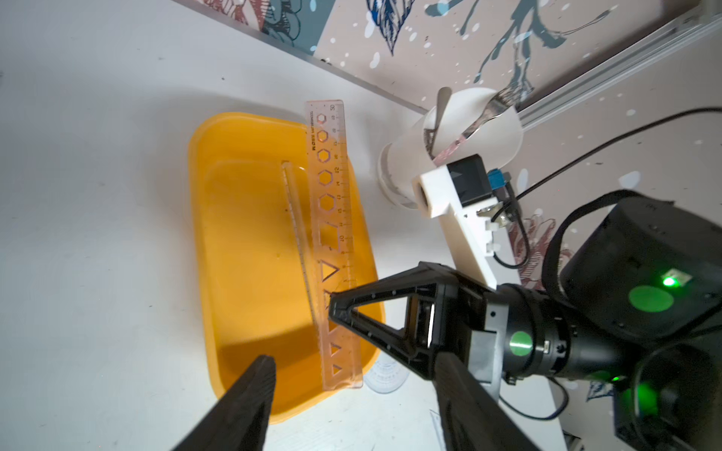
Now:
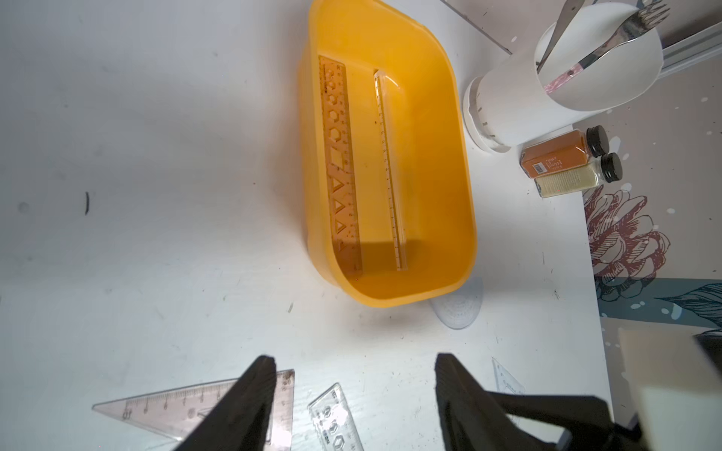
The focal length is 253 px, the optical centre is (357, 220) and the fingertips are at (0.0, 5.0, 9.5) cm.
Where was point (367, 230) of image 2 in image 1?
[282, 320]
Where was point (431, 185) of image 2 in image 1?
[343, 261]
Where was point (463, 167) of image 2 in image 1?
[367, 244]
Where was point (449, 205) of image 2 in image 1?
[359, 281]
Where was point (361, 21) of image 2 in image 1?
[254, 133]
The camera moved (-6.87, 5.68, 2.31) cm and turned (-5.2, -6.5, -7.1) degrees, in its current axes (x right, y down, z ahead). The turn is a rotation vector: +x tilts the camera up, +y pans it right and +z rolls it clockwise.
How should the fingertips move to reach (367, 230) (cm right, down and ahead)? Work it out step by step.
In image 1: (282, 320)
Lens distortion: small
Corrected for the turn = (282, 320) rotated by (5.2, 6.5, 7.1) degrees = (304, 284)
Shift in x = 304 − 367 = -63 px
Pixels from centre = 304 − 357 = -53 px
Depth = (focal length × move right − pixels from centre × move ahead) / shift = (253 × (-6.87) − (-53) × 2.31) / (-63) = (-1738.11 − (-122.43)) / (-63) = -1615.68 / (-63) = 25.6 cm
Right of the camera = (x − centre x) × depth / focal length = (367 − 357) × 25.6 / 253 = 1.0 cm
Down from the camera = (y − centre y) × depth / focal length = (230 − 220) × 25.6 / 253 = 1.0 cm
From the fingertips = (right, down, depth) − fingertips = (1.0, 1.0, 25.6) − (0.0, 5.0, 9.5) = (1.0, -4.0, 16.1) cm
Would the fingertips close on that exact spot? no
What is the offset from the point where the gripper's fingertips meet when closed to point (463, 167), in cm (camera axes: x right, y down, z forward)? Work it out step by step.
In image 1: (367, 244)
Lens distortion: small
Corrected for the turn = (367, 244) rotated by (5.2, 6.5, 7.1) degrees = (394, 224)
Shift in x = 394 − 463 = -69 px
Pixels from centre = 394 − 357 = 37 px
Depth = (focal length × move right − pixels from centre × move ahead) / shift = (253 × (-6.87) − 37 × 2.31) / (-69) = (-1738.11 − 85.47) / (-69) = -1823.58 / (-69) = 26.4 cm
Right of the camera ≈ 11.2 cm
Down from the camera ≈ -5.3 cm
From the fingertips = (right, down, depth) − fingertips = (11.2, -5.3, 26.4) − (0.0, 5.0, 9.5) = (11.2, -10.3, 16.9) cm
Would the fingertips close on that exact spot? no
